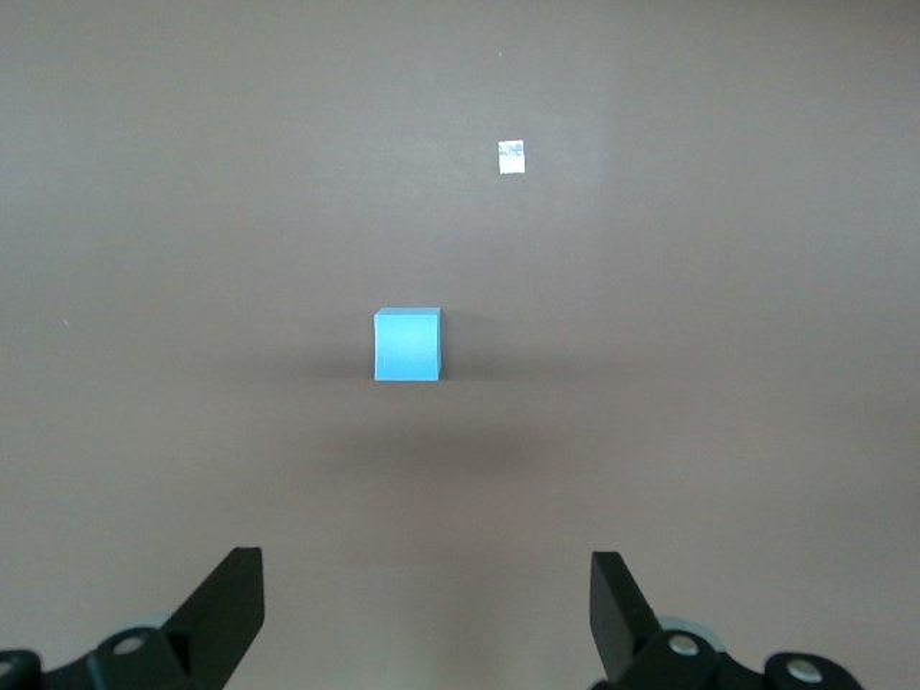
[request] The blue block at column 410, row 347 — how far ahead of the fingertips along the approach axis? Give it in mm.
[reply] Approximately 343 mm.
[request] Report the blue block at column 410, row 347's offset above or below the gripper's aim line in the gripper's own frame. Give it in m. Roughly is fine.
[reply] It's 0.04 m up in the gripper's frame.
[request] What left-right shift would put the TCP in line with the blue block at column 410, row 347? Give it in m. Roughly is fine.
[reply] Something like 0.04 m left.
